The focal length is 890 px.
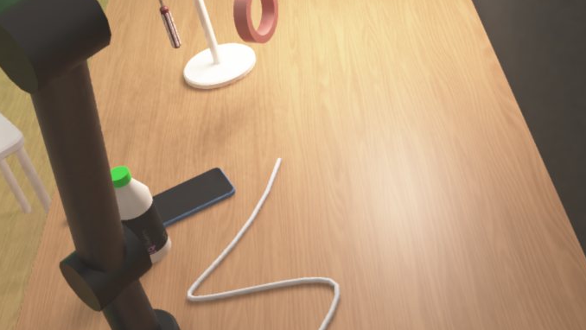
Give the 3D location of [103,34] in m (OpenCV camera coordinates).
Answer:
(-0.157, -0.108, 0.731)

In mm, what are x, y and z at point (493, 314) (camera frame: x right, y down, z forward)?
(229, 172, 1024)

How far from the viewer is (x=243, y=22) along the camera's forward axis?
4.520 feet

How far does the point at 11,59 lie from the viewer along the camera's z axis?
0.712 m

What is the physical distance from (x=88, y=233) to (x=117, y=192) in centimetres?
26.4

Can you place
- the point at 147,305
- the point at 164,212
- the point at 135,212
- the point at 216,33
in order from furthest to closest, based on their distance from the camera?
the point at 216,33
the point at 164,212
the point at 135,212
the point at 147,305

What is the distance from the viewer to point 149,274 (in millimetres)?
1214

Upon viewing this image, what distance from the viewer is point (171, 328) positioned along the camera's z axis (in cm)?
107.3

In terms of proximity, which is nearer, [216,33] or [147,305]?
[147,305]

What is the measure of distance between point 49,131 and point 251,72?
810mm

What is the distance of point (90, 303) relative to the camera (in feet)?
3.271

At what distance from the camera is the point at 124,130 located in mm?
1522

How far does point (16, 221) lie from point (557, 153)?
207.7 centimetres

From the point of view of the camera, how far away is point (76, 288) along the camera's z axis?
1002 mm

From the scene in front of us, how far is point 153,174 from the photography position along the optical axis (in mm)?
1399

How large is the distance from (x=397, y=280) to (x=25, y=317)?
507 millimetres
